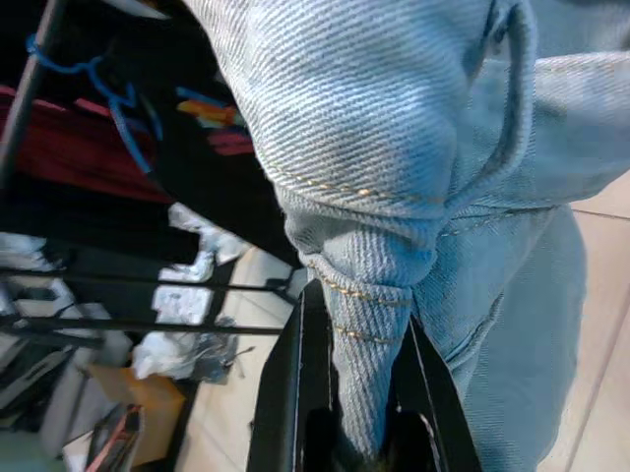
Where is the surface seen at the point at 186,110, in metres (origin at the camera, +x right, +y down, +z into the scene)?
(-0.201, -0.189, 0.607)

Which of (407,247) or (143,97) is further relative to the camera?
(143,97)

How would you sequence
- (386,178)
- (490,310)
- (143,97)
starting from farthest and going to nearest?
(143,97)
(490,310)
(386,178)

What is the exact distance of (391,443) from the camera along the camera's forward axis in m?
0.07

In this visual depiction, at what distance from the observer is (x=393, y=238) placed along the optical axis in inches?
2.51

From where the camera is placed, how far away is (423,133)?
2.37 inches

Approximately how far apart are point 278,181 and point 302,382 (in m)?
0.03

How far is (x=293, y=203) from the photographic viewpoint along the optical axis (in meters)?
0.07

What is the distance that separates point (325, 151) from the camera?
62 millimetres

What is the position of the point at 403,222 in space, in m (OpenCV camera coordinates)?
(0.013, -0.002, 0.062)

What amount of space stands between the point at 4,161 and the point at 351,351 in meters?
0.56

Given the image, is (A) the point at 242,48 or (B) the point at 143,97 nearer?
(A) the point at 242,48

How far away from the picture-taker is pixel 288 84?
2.47 inches

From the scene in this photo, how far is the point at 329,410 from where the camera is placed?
64mm

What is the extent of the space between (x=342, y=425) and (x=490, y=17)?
73mm

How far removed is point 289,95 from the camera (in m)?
0.06

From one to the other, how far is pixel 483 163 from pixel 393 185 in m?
0.04

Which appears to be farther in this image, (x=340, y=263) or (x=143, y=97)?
(x=143, y=97)

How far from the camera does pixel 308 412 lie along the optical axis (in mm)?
63

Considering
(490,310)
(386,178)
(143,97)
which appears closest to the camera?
(386,178)

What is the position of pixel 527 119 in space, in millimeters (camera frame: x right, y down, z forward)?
(41, -23, 78)
